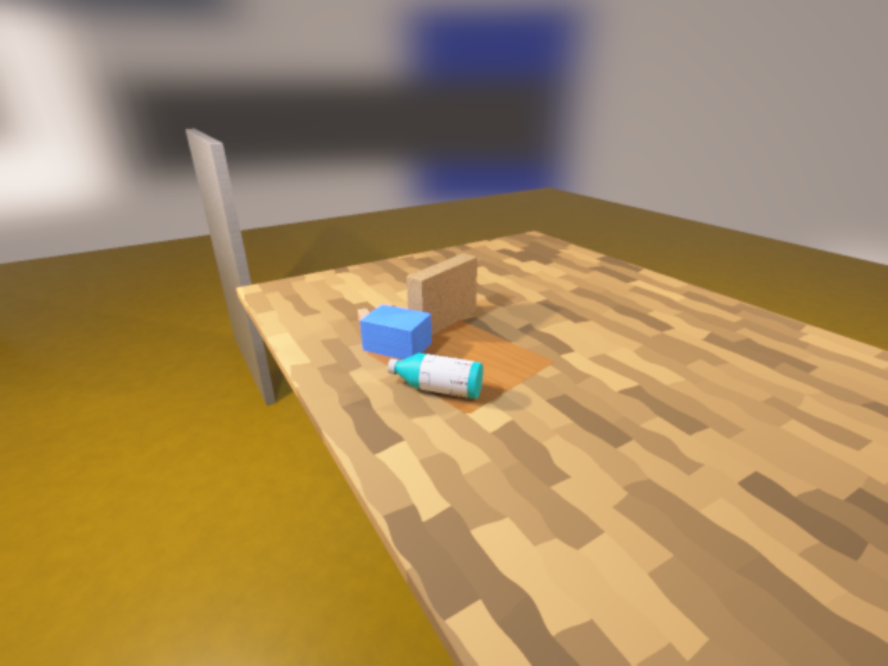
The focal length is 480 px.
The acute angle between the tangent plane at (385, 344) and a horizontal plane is 90°.
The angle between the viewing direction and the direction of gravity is 63°.
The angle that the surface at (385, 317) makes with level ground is 1°.
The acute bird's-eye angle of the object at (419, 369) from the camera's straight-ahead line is 72°.
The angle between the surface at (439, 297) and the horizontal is 90°.
